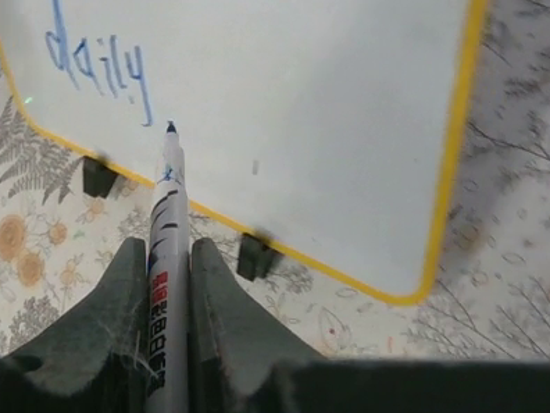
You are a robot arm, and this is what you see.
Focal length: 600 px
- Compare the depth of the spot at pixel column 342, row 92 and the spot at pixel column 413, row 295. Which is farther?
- The spot at pixel column 413, row 295.
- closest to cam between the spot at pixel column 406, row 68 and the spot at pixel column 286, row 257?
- The spot at pixel column 406, row 68.
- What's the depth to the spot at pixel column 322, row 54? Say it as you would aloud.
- Ten inches.
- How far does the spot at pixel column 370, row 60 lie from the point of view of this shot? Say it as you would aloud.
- Ten inches.
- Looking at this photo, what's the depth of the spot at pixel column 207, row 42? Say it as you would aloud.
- Twelve inches.
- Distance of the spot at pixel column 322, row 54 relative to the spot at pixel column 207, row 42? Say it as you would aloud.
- Three inches.
